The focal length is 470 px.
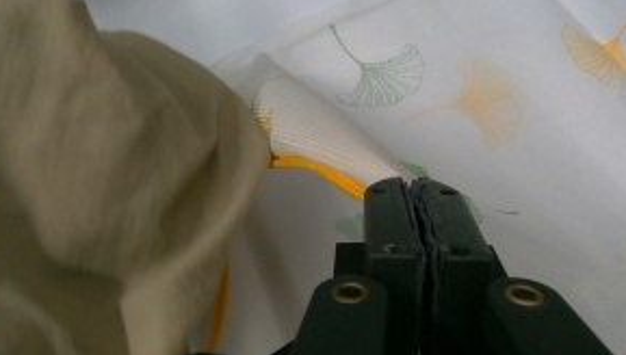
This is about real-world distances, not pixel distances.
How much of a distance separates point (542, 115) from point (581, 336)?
206 mm

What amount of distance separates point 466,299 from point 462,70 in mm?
209

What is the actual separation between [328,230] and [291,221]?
19mm

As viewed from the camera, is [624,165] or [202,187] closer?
[202,187]

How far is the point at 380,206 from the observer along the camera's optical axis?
92mm

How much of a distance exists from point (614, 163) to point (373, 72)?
13.5cm

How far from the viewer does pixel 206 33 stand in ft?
1.00

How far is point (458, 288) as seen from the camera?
73mm

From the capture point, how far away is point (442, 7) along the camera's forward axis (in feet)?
0.91

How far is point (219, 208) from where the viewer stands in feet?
0.53

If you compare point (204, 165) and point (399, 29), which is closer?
point (204, 165)

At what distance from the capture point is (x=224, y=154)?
0.17 metres

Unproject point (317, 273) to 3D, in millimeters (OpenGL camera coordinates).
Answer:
(3, -45, -221)

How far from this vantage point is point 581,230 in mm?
208

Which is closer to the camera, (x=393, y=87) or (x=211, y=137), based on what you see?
(x=211, y=137)

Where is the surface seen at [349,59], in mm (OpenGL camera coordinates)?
(22, 69, -274)

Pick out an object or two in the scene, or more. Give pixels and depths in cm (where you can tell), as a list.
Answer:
- printed cloth (577, 117): 23.2 cm
- tan cloth (35, 191)

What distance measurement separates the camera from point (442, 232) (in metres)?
0.08
